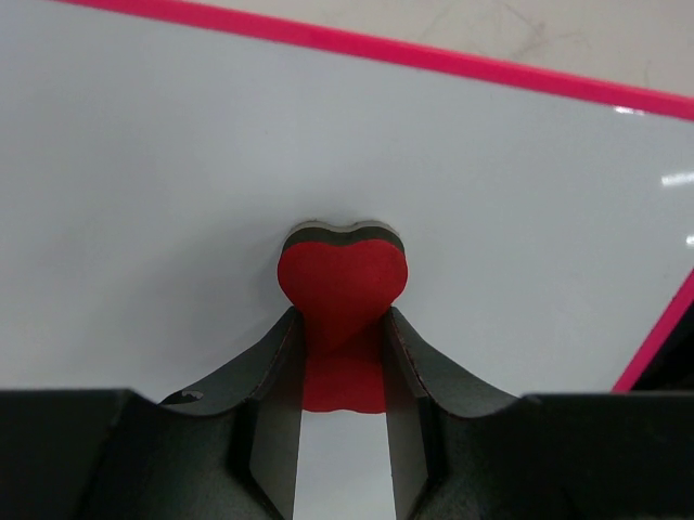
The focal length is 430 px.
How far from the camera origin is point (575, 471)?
0.031 meters

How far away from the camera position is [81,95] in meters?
0.124

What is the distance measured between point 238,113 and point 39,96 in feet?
0.193

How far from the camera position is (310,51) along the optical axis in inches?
4.62

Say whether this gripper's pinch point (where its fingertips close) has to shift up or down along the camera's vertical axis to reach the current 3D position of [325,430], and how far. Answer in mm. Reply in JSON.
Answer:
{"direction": "down", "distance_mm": 56}

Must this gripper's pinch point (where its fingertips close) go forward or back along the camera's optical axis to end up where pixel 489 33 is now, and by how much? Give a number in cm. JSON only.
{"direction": "forward", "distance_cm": 19.9}

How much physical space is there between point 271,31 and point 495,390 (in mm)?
107

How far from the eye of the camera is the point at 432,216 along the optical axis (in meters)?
0.143

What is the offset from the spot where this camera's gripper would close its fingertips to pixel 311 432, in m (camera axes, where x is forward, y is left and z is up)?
(0.041, 0.015, -0.058)

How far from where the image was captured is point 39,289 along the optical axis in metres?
0.152

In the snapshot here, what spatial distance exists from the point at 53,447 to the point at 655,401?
0.048 meters

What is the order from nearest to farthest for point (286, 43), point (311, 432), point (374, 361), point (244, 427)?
point (244, 427), point (286, 43), point (374, 361), point (311, 432)

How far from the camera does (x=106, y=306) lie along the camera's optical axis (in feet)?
0.514

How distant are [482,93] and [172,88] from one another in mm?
91

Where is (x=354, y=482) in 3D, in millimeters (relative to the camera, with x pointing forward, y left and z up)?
(206, -2, -105)

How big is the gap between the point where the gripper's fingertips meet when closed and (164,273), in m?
0.066

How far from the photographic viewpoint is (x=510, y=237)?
0.148m

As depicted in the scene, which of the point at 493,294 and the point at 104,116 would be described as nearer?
the point at 104,116

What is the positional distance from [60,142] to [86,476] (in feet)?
0.436

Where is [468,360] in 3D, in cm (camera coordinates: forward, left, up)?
(16.9, -4.8, -3.7)

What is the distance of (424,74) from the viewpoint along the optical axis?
0.123m

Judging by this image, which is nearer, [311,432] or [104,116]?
[104,116]

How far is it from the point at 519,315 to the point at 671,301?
5.2cm

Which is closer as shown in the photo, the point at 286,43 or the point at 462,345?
the point at 286,43

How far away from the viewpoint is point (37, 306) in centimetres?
15.6

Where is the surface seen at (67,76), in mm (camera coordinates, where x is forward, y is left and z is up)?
(122, 82, 55)

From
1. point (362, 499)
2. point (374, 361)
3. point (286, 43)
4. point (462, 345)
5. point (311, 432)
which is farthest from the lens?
point (362, 499)
